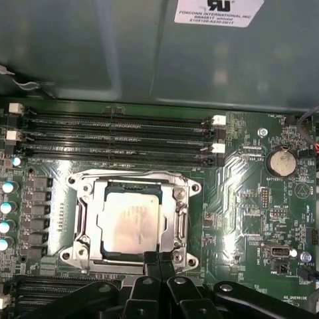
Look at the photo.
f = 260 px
For the point at x=307, y=25 and the point at x=179, y=270, whose distance to the camera is larger?
The point at x=179, y=270
Where along the depth axis is the point at x=222, y=288, counting from the camera?
Around 11 centimetres
how far is the cpu cover @ x=179, y=227 from the point at x=37, y=162 in real life
Around 12 centimetres
In this picture, how far from the camera is the point at x=37, y=162?
Around 19 centimetres
